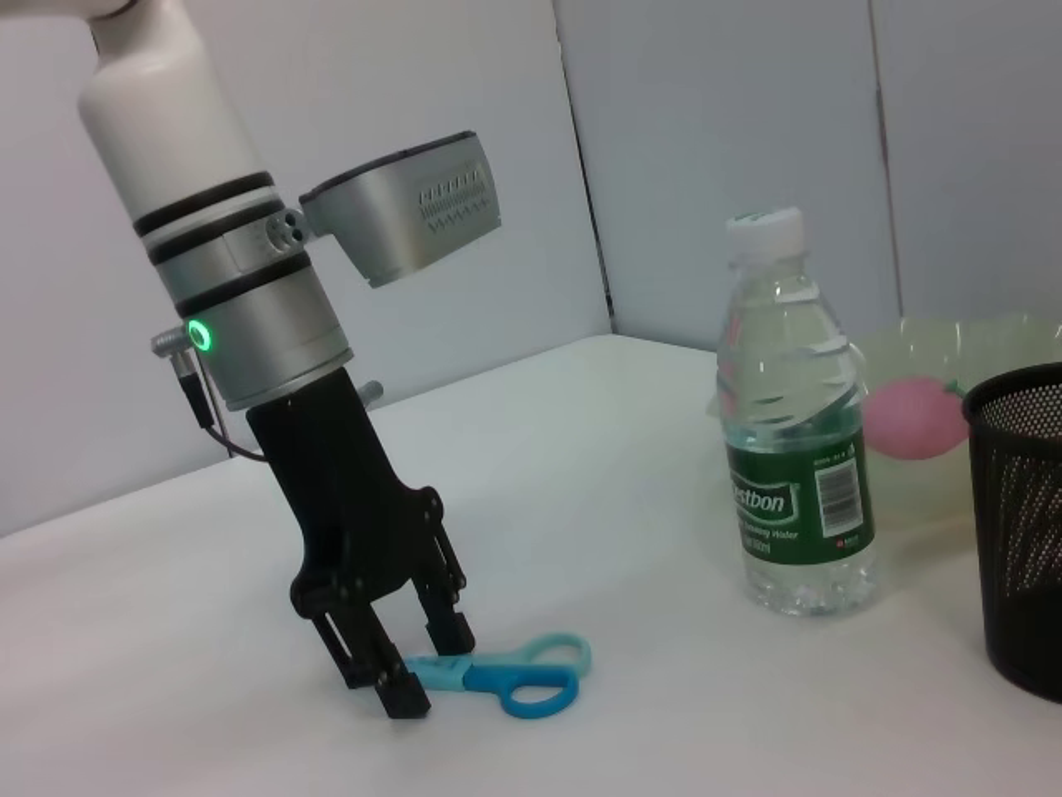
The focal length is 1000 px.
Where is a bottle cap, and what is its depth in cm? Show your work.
Position in the image: (769, 236)
Endpoints: (730, 241), (804, 232)
Span in the image = √((804 - 730)² + (241 - 232)²) = 75 px
Actual span ≈ 3.0 cm
Depth = focal length · actual span / span in the image = 1000 · 3.0 / 75 = 40.0 cm
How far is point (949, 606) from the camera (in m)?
0.443
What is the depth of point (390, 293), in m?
0.954
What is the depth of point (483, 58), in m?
0.943
